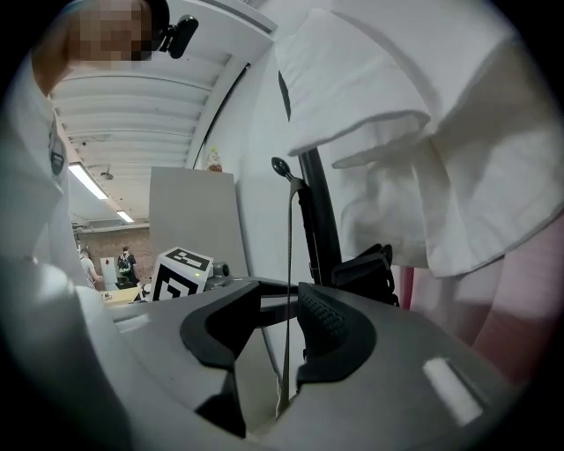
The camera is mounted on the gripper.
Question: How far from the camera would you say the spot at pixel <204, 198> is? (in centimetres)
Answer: The spot at pixel <204, 198> appears at a camera distance of 55.3 centimetres.

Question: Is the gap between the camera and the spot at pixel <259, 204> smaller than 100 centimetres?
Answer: Yes.

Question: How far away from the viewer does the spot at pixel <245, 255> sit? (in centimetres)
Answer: From the viewpoint of this photo, the spot at pixel <245, 255> is 70.2 centimetres away.

